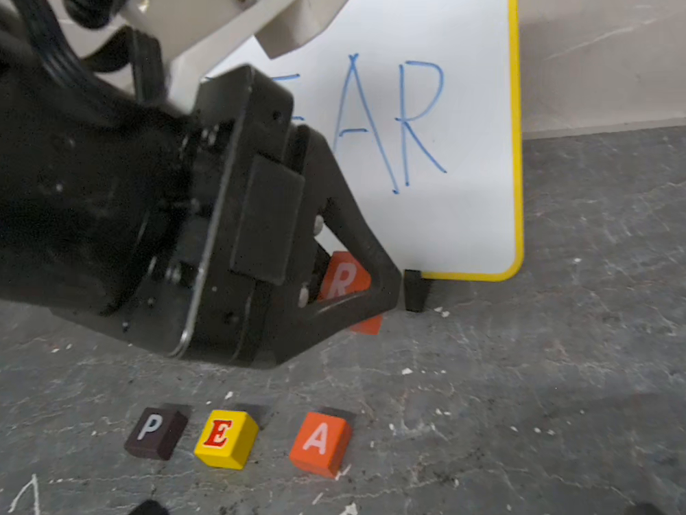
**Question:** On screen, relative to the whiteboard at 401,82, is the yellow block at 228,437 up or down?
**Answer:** down

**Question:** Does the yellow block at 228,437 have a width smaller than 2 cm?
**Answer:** Nope.

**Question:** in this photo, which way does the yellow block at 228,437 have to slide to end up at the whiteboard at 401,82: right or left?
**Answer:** right

